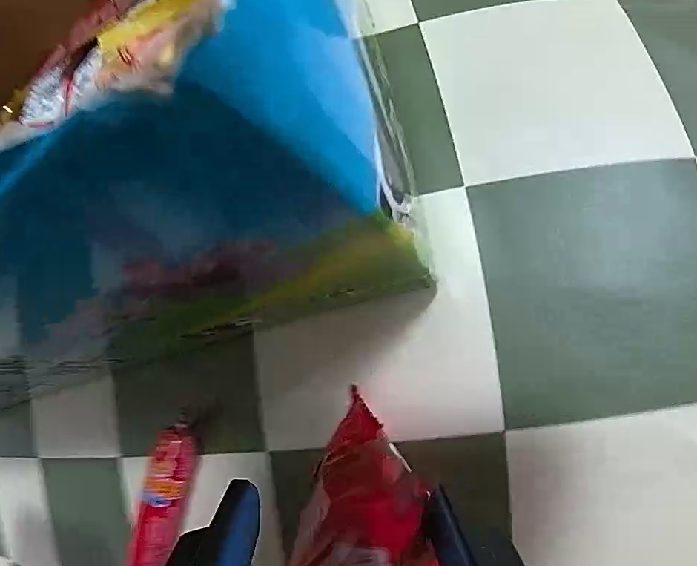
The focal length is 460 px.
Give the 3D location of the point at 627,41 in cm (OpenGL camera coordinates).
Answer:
(10.4, 9.9, -13.5)

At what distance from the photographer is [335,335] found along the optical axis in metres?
0.153

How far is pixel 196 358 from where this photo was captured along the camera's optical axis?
17.1 centimetres

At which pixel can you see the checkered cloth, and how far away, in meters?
[643,258], 0.126 meters

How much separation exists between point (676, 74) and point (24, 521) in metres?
0.404

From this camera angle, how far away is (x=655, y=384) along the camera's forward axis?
117 mm

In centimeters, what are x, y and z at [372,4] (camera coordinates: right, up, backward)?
(1.0, 12.1, -17.2)

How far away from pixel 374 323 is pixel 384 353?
1.1cm

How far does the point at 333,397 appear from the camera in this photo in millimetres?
149

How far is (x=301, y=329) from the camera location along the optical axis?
0.516ft

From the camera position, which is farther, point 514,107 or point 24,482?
point 24,482

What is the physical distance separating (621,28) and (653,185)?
69 millimetres

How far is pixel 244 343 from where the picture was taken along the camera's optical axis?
0.164 meters

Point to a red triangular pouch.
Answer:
(365, 525)

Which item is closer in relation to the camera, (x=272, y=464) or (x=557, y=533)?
(x=557, y=533)

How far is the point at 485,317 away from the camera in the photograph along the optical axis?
138mm

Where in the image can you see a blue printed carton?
[168, 228]

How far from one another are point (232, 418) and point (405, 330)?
0.072 m

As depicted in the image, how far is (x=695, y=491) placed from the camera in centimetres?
10.4
